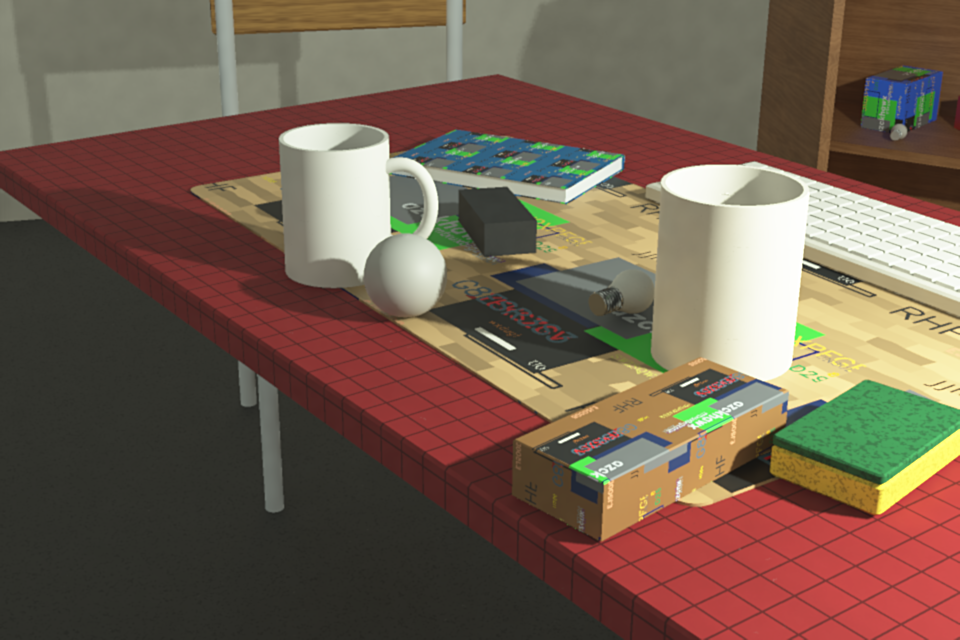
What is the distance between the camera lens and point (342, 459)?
227.4 centimetres

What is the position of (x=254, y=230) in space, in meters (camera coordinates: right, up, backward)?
(-0.181, 0.072, -1.102)

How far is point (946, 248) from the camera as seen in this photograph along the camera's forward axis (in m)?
1.027

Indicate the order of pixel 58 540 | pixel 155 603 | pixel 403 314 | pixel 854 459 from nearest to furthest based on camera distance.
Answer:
pixel 854 459 → pixel 403 314 → pixel 155 603 → pixel 58 540

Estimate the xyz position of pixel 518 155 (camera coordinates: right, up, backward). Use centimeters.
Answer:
(3.5, 15.1, -125.9)

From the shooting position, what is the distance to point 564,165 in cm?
122.9

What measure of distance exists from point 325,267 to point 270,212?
0.184 m

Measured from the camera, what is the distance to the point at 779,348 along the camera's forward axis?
84.3 cm

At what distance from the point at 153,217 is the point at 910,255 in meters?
0.601

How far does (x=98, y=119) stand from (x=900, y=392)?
9.494 ft

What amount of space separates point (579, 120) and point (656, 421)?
772 millimetres

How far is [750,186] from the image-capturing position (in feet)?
2.879

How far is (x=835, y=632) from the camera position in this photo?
1.992 ft

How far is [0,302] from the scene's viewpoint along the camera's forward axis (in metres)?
2.905

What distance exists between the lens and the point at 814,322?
0.932 meters

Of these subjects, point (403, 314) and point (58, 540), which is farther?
point (58, 540)

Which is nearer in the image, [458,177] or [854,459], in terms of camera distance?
[854,459]

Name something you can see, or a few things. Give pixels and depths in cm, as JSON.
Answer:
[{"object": "sponge", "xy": [868, 446], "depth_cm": 71.4}, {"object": "box", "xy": [647, 446], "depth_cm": 69.3}]
